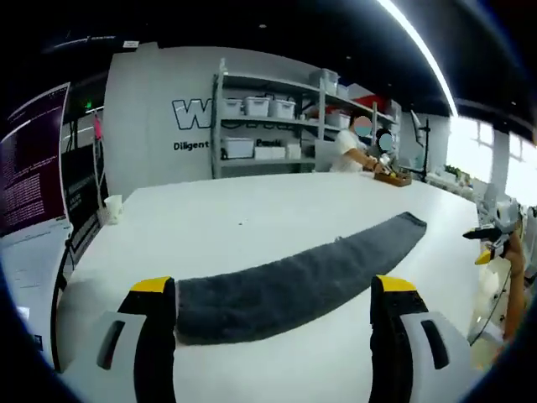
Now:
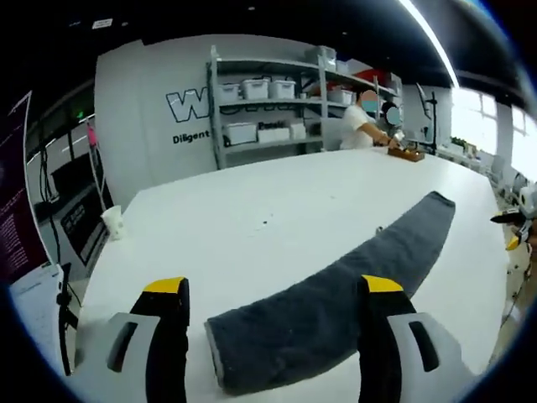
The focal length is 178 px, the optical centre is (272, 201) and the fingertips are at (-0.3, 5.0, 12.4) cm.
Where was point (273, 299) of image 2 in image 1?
[232, 275]
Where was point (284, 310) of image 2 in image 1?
[238, 284]
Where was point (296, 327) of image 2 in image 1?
[244, 297]
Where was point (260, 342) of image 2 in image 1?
[214, 304]
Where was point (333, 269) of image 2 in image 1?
[285, 261]
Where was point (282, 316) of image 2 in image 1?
[235, 289]
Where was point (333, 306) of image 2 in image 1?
[278, 287]
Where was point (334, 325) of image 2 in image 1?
[275, 301]
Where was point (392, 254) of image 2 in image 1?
[343, 258]
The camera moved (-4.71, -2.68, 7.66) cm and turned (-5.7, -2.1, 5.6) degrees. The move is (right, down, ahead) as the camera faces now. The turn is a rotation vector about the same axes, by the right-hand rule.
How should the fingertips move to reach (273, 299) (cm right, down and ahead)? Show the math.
Match in image 1: (232, 275)
Lens distortion: too large to triangulate
Depth: about 20.8 cm
Right of the camera: about 0.2 cm
Down from the camera: about 12.9 cm
Offset = (right, down, depth) - fingertips = (0.2, 12.9, 20.8) - (-0.3, 5.0, 12.4) = (0.5, 7.9, 8.4) cm
Between the fingers? no
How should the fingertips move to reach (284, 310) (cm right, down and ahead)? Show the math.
Match in image 1: (238, 284)
Lens distortion: too large to triangulate
Depth: about 19.1 cm
Right of the camera: about 1.6 cm
Down from the camera: about 13.5 cm
Offset = (right, down, depth) - fingertips = (1.6, 13.5, 19.1) - (-0.3, 5.0, 12.4) = (1.9, 8.5, 6.7) cm
Between the fingers? no
